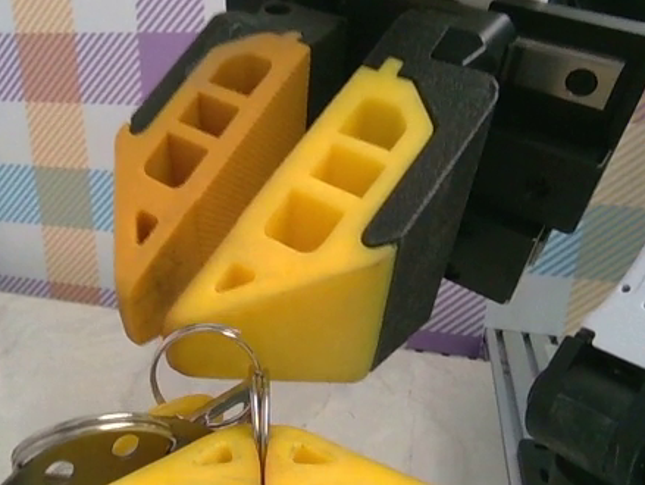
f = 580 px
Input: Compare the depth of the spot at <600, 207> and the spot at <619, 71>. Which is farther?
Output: Of the spot at <600, 207> and the spot at <619, 71>, the more distant from the viewpoint is the spot at <600, 207>.
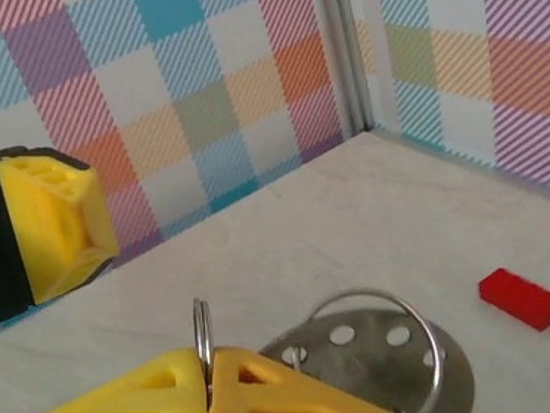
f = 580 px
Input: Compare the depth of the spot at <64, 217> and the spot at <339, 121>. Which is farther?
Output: Of the spot at <64, 217> and the spot at <339, 121>, the more distant from the viewpoint is the spot at <339, 121>.
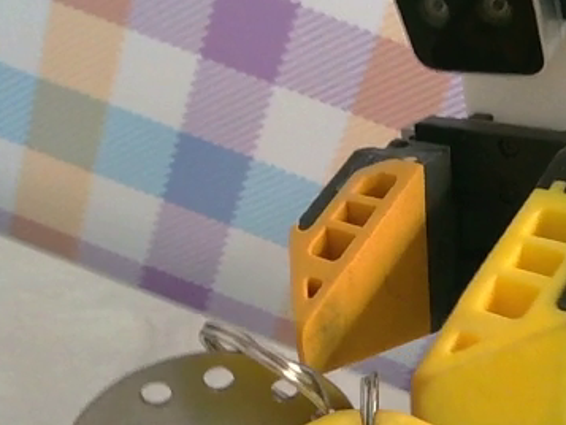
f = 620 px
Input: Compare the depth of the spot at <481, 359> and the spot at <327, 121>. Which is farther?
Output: Of the spot at <481, 359> and the spot at <327, 121>, the more distant from the viewpoint is the spot at <327, 121>.
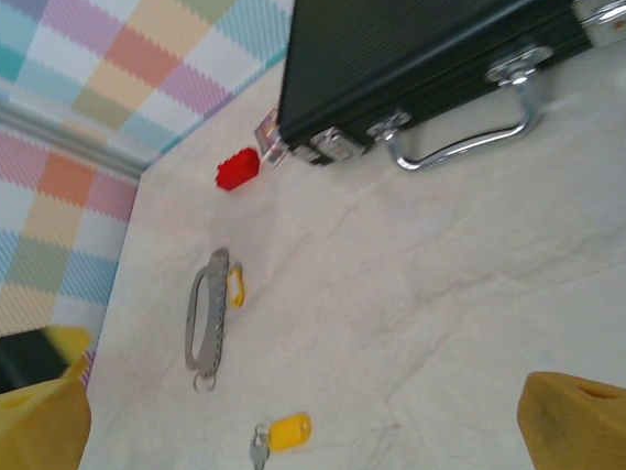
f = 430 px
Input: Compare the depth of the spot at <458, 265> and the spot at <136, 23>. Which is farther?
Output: Of the spot at <458, 265> and the spot at <136, 23>, the more distant from the viewpoint is the spot at <136, 23>.
